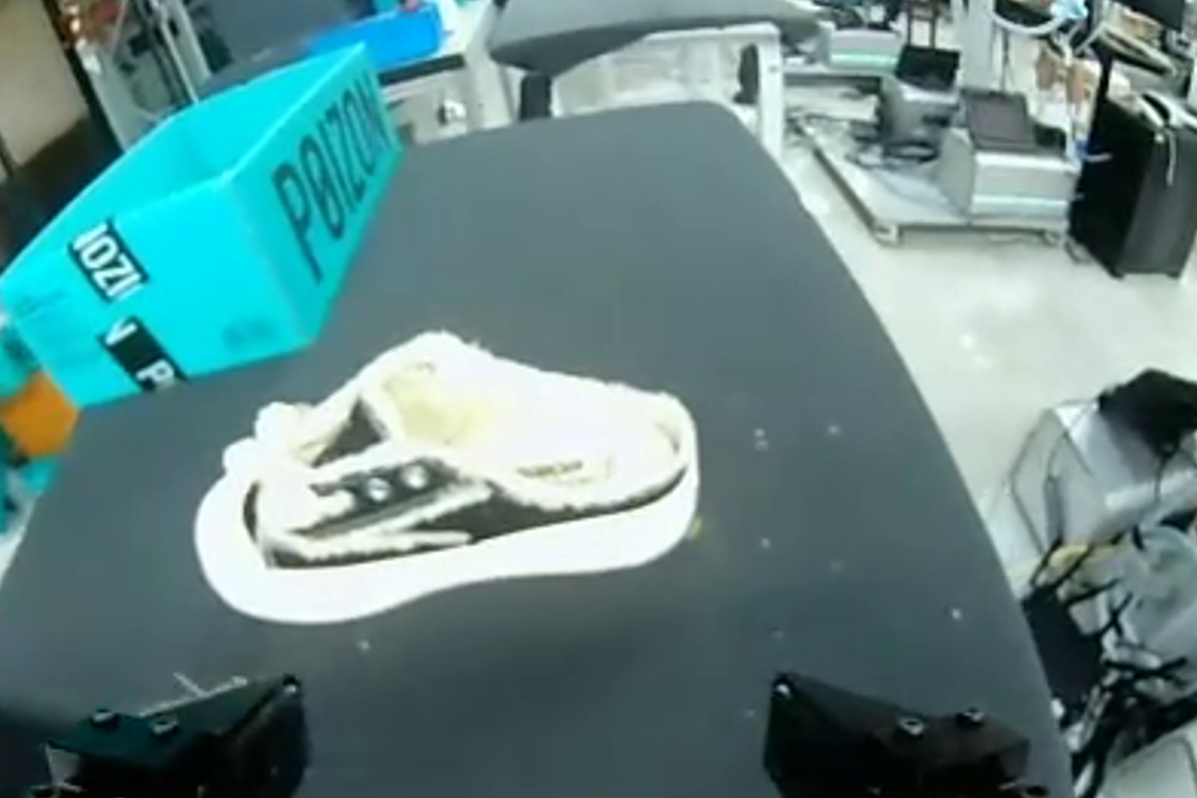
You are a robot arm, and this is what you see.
In the image, is the teal shoebox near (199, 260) down or up with respect to the shoe?
Up

Would a person carrying the teal shoebox over to the shoe have to move it toward the right or the left side of the photo?
Right

The shoe wider than 6 centimeters? Return a boolean.
True

Compared with the shoe, is the teal shoebox closer to the camera or farther from it?
Farther

